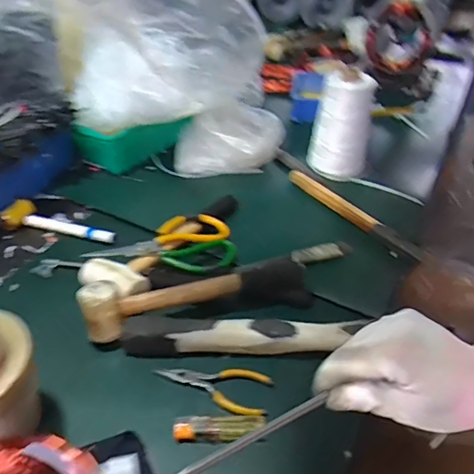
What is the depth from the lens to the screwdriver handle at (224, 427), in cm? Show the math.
Edge pixels: (173, 426), (265, 424)
Actual size across the view ≈ 8.8 cm
Size in the image = sqrt((265 - 173)^2 + (426 - 424)^2) = 92 px
Focal length ≈ 470 px
Distance = focal length * actual size / size in the image = 470 * 8.8 / 92 = 45.0 cm
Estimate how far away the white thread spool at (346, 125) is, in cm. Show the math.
Edge pixels: (358, 71), (340, 181)
Actual size across the view ≈ 18.6 cm
Size in the image = sqrt((358 - 340)^2 + (181 - 71)^2) = 111 px
Distance = focal length * actual size / size in the image = 470 * 18.6 / 111 = 78.8 cm
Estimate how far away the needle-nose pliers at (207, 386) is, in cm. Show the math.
Edge pixels: (153, 372), (272, 379)
Actual size across the view ≈ 12.3 cm
Size in the image = sqrt((272 - 153)^2 + (379 - 372)^2) = 119 px
Distance = focal length * actual size / size in the image = 470 * 12.3 / 119 = 48.6 cm
